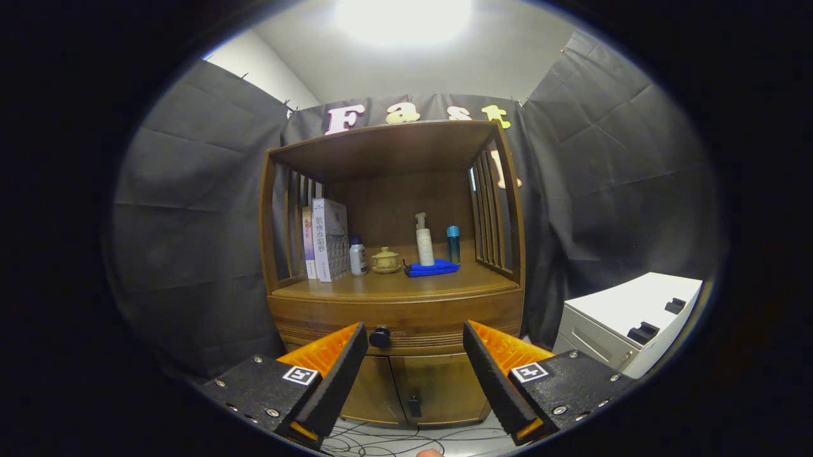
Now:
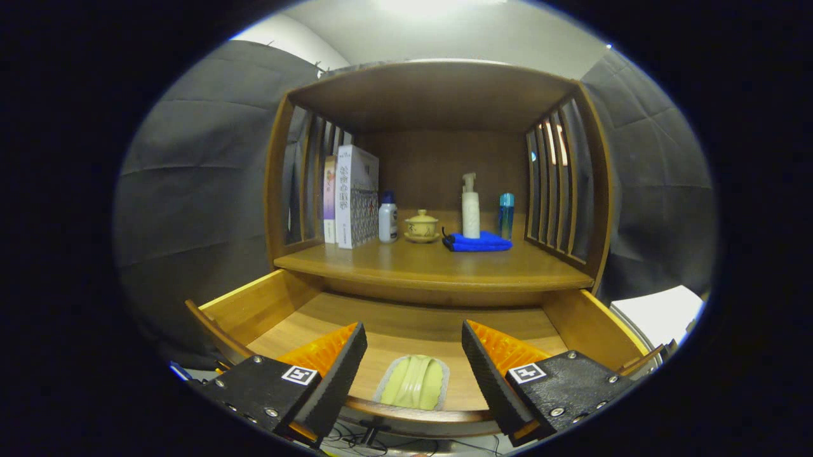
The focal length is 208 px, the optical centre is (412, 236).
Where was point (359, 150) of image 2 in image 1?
[329, 202]
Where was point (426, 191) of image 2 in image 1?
[387, 230]
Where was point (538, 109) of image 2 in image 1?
[471, 149]
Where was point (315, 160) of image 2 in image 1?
[295, 210]
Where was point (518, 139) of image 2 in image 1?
[462, 175]
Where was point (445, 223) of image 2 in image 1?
[405, 255]
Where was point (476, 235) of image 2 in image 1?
[431, 262]
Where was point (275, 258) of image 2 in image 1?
[272, 291]
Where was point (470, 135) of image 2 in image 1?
[419, 178]
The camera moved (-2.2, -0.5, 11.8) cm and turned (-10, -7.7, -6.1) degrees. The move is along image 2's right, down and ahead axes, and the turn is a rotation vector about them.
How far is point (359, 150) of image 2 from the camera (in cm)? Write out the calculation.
Same point in image 1: (329, 202)
Lens distortion: too large to triangulate
Estimated depth ≈ 41.4 cm
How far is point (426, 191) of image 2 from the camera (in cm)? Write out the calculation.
Same point in image 1: (387, 230)
Lens distortion: too large to triangulate
Estimated depth ≈ 58.0 cm
